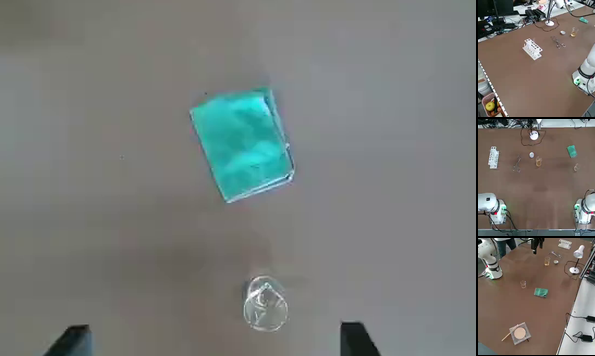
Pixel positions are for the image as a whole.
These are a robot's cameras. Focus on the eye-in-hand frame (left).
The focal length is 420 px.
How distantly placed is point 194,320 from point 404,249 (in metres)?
0.34

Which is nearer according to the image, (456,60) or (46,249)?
(456,60)

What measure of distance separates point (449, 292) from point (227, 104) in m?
0.43

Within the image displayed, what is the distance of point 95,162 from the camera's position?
63.2 centimetres

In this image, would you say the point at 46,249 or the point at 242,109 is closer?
the point at 242,109

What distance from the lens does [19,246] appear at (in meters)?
0.65

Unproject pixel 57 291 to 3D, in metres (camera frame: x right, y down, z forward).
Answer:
(-0.280, 0.177, 0.655)

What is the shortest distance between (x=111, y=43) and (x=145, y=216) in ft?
0.85

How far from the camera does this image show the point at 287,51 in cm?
60.0

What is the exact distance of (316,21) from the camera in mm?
594

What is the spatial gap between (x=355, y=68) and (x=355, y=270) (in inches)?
11.74

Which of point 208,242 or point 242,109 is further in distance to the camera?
point 208,242

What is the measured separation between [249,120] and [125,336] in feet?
1.26

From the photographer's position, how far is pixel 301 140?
612 mm

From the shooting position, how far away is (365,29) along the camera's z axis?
0.59 m

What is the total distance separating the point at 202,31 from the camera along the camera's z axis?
603 millimetres

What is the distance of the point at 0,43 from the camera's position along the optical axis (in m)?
0.62

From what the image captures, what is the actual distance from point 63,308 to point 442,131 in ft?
2.07

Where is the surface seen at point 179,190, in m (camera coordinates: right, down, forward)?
(-0.087, 0.019, 0.629)

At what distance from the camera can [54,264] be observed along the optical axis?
0.65 m

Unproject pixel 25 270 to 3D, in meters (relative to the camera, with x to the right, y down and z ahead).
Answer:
(-0.329, 0.145, 0.654)
